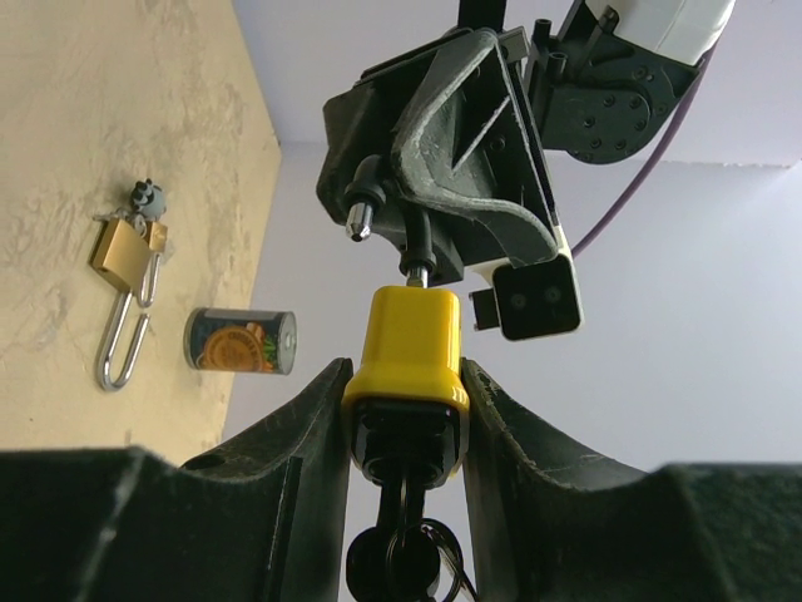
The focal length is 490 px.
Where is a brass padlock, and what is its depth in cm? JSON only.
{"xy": [120, 257], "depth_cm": 40.0}
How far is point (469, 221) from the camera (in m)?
0.23
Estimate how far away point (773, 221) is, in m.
0.84
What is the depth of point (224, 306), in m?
0.65
